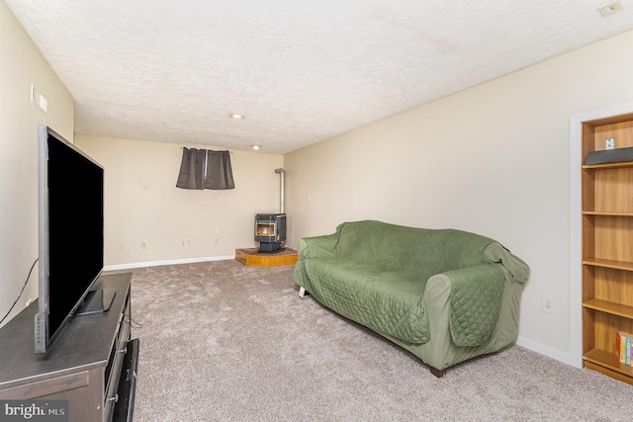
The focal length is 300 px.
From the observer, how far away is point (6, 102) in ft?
5.30

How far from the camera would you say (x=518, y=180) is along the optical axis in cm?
240

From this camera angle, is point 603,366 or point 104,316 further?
point 603,366

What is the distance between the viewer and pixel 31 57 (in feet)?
6.41

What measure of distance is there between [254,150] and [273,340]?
4.23m

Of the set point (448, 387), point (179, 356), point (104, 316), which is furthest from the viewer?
point (179, 356)

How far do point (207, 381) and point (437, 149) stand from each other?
281 cm

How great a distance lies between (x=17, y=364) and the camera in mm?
982

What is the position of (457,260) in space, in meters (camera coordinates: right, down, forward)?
(1.17, 0.41, 2.49)

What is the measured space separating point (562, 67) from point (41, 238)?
123 inches

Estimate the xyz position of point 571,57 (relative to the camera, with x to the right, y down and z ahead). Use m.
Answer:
(1.79, -1.08, 2.11)

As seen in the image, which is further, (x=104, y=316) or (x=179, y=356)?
(x=179, y=356)

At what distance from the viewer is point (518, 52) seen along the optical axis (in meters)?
2.11

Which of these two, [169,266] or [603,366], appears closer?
[603,366]

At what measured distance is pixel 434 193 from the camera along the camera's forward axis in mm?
3084

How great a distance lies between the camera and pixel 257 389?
5.93 feet

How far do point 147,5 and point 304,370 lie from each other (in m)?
2.36

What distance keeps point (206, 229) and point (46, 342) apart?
4.71 m

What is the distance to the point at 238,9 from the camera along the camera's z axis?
1.64 metres

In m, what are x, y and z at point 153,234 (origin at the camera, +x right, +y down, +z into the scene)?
(-2.78, 0.41, 5.13)

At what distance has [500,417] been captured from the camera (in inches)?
62.3

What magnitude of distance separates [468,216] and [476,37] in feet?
4.92

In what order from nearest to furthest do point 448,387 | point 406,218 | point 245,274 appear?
1. point 448,387
2. point 406,218
3. point 245,274
